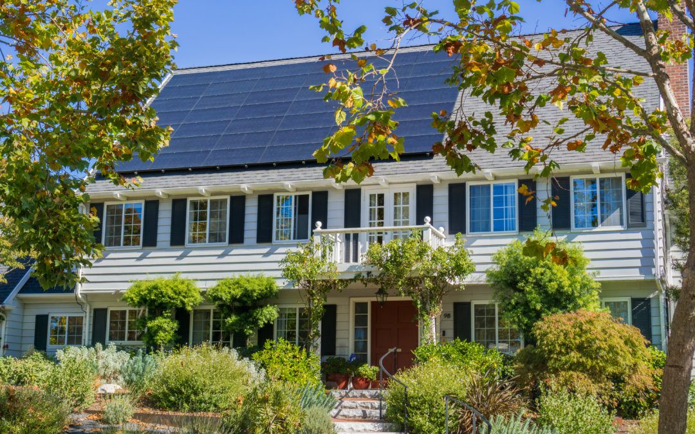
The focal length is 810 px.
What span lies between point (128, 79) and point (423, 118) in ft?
34.4

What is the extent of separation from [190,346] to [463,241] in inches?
317

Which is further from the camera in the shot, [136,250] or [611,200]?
[136,250]

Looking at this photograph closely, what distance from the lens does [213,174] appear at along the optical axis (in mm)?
22266

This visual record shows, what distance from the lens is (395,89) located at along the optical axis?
2298 cm

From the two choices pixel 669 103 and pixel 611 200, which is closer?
pixel 669 103

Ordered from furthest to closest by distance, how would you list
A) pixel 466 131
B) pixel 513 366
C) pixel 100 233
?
pixel 100 233 > pixel 513 366 > pixel 466 131

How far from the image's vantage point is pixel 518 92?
8312mm

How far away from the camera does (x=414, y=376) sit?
1525 centimetres

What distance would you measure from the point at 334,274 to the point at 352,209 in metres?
2.43

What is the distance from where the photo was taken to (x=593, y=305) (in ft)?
56.5

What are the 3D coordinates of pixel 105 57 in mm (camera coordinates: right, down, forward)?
(-3685, -2427, 12273)

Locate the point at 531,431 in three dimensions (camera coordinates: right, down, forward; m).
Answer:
(2.77, 3.22, 12.12)

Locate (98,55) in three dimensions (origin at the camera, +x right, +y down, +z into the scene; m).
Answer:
(-3.81, -2.48, 12.38)

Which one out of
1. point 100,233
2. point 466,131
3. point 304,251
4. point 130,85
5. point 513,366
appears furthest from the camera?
point 100,233

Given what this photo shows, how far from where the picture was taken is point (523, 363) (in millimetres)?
16078

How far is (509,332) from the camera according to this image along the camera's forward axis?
756 inches

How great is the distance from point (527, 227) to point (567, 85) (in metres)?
10.1

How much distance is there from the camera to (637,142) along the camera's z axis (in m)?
9.02

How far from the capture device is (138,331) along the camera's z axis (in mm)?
22266

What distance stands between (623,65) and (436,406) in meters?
11.7

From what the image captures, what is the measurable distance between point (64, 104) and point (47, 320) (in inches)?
490

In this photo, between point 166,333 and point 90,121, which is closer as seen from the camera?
point 90,121
